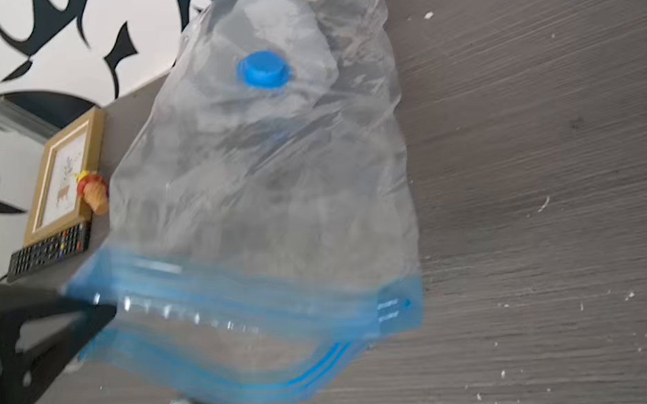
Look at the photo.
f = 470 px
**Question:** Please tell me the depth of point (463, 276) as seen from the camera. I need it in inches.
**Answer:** About 13.9 inches from the camera.

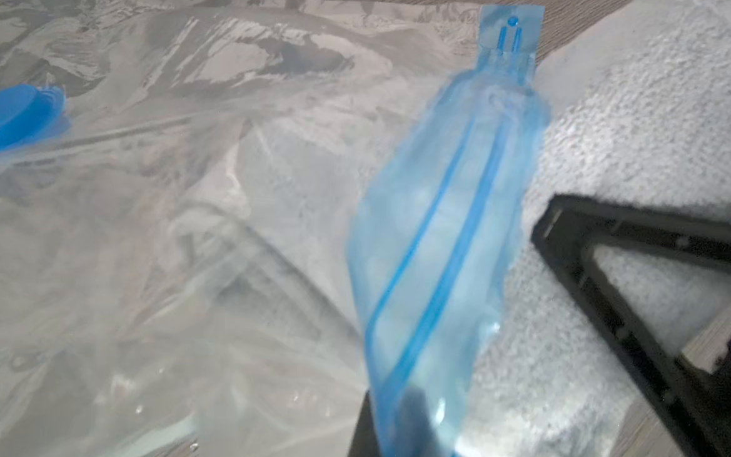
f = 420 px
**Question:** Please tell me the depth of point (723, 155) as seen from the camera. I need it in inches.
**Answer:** About 3.6 inches from the camera.

